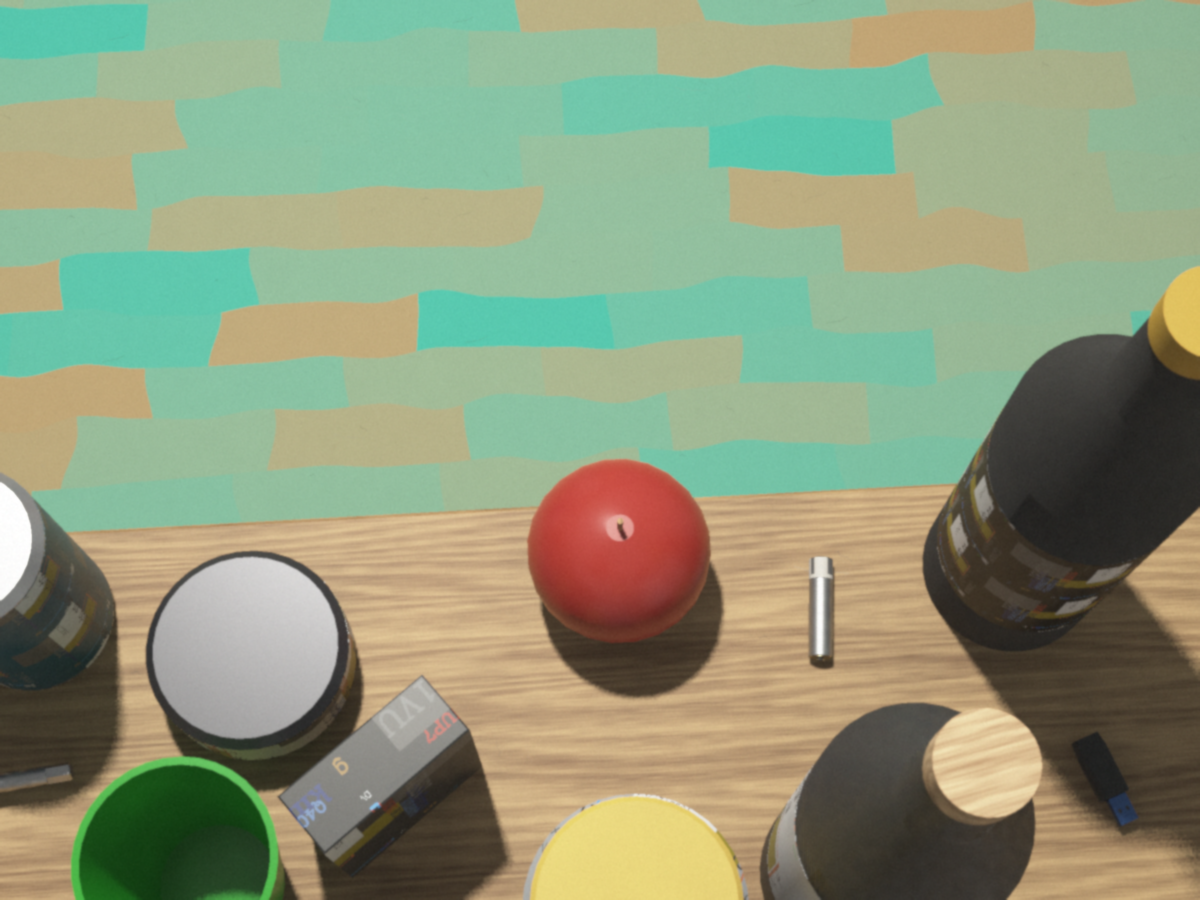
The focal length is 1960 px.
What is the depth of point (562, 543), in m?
0.80
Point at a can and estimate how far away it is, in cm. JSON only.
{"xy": [251, 655], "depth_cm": 81.6}
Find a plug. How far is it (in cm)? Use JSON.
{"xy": [1104, 776], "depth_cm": 82.7}
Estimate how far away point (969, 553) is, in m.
0.78
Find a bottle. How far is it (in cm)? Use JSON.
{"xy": [1073, 481], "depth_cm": 66.5}
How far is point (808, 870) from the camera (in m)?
0.67
